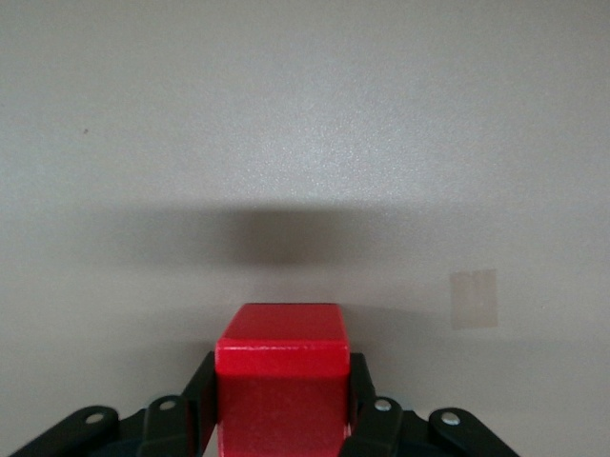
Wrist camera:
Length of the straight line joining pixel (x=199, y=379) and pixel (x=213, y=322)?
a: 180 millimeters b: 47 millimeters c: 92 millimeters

b

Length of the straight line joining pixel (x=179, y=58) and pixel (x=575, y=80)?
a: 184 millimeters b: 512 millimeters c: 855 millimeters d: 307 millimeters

a

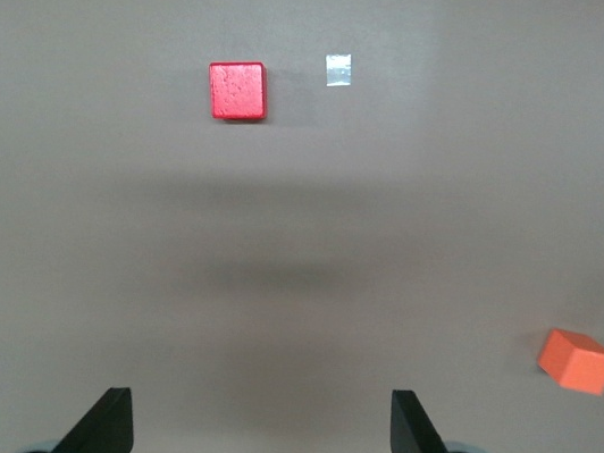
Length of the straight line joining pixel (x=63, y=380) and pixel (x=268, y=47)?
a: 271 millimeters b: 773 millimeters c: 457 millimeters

c

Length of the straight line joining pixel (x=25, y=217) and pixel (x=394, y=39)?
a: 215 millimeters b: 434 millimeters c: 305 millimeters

b

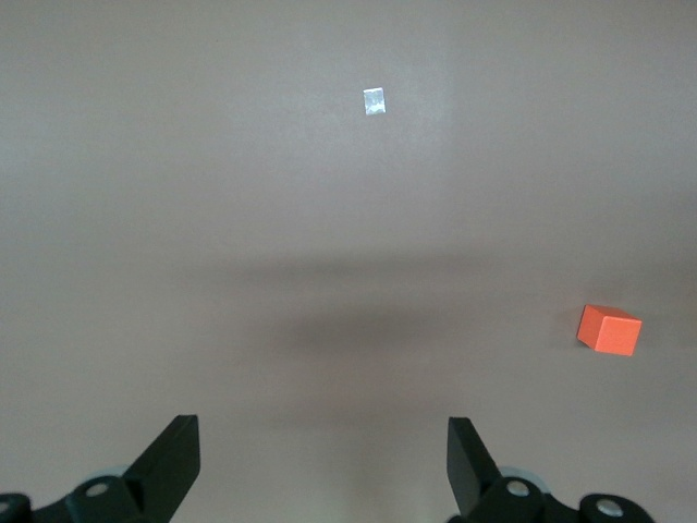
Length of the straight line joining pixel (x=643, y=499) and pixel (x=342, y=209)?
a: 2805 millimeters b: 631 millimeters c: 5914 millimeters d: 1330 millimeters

b

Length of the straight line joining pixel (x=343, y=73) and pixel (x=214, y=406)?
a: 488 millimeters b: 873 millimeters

a

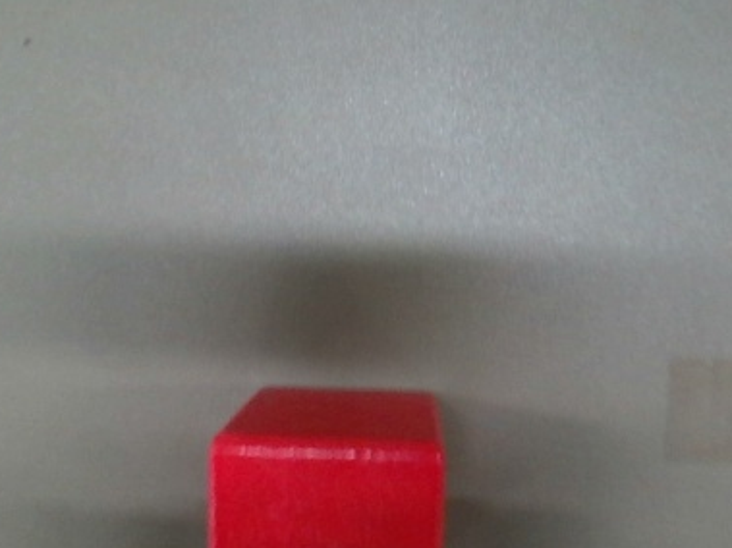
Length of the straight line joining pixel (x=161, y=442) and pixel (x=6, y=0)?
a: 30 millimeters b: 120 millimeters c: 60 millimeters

b

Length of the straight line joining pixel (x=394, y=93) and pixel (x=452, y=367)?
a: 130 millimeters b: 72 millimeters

b

